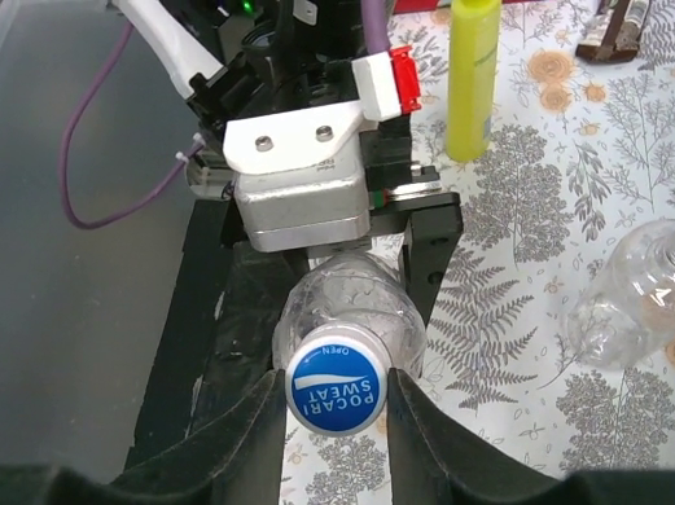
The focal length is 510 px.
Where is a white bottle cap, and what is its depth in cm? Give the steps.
Location: (337, 369)
Edges: (328, 434), (345, 322)
Size in the image = sqrt((345 - 328)**2 + (434 - 322)**2) = 113 px
Real size ~ 3.2 cm
Depth = focal length * real size / size in the image = 510 * 3.2 / 113 = 14.4 cm
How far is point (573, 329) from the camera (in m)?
0.437
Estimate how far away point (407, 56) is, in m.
0.147
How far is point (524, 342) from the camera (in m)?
0.445
